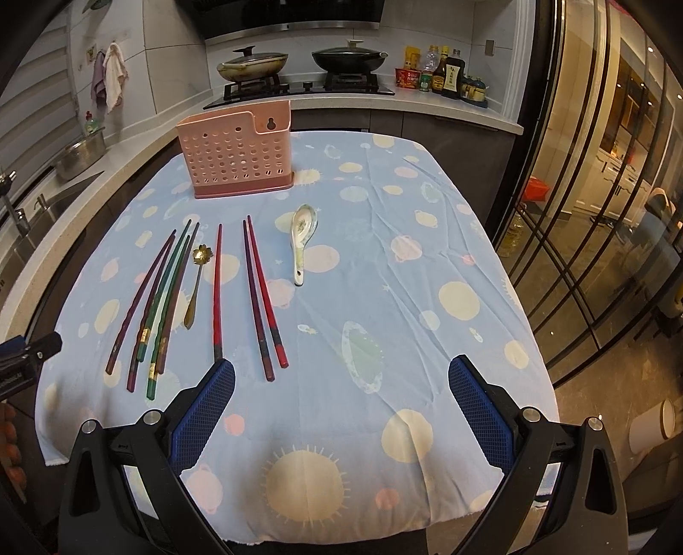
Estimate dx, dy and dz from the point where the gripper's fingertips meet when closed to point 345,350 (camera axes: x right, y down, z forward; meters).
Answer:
(0.001, 0.021, 0.108)

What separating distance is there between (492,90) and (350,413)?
1.412m

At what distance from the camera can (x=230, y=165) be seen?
0.365m

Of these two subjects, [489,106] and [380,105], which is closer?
[380,105]

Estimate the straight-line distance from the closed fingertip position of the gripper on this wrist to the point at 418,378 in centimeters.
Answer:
12.1

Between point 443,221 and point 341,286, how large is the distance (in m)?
0.200

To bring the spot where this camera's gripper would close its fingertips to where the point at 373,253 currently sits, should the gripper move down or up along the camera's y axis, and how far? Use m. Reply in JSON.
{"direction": "up", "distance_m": 0.077}

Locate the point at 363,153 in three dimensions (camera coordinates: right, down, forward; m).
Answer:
(0.042, -0.287, 0.516)

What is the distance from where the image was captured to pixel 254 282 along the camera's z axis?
0.285 m

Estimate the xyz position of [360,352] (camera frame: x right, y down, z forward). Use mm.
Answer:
(16, 60, 236)

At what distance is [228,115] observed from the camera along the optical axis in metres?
0.296

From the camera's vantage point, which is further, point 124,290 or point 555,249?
point 555,249

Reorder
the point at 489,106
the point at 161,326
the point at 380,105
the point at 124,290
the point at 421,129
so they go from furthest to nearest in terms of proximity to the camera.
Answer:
1. the point at 489,106
2. the point at 421,129
3. the point at 380,105
4. the point at 124,290
5. the point at 161,326

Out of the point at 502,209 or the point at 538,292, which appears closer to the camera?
the point at 538,292

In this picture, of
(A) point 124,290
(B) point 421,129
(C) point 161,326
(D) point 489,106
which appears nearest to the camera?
(C) point 161,326

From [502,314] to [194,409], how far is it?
306 millimetres

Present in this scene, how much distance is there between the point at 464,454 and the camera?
173 millimetres

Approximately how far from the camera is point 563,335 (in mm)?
745

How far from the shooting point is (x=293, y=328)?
9.92 inches

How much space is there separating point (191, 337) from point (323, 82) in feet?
4.207

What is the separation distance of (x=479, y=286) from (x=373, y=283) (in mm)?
133

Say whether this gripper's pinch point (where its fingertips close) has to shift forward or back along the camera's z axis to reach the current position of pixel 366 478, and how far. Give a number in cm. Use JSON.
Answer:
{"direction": "forward", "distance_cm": 3.5}

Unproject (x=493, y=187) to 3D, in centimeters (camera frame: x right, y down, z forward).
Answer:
(68.7, -45.8, 101.2)

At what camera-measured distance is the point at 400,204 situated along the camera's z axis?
390 millimetres

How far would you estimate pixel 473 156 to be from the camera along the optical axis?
90.0cm

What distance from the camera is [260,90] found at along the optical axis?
2.794 ft

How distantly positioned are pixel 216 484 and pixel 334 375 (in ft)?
0.472
